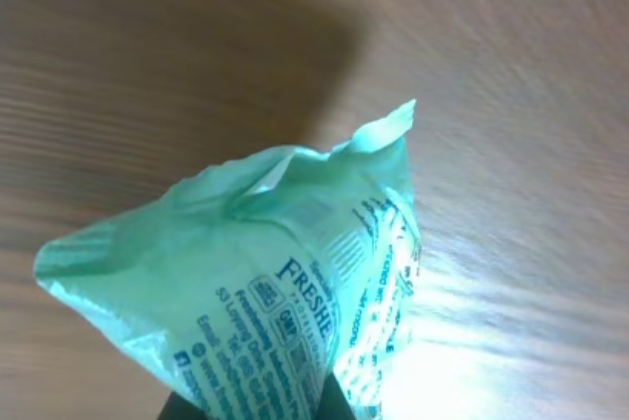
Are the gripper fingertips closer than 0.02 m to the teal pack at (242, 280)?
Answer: No.
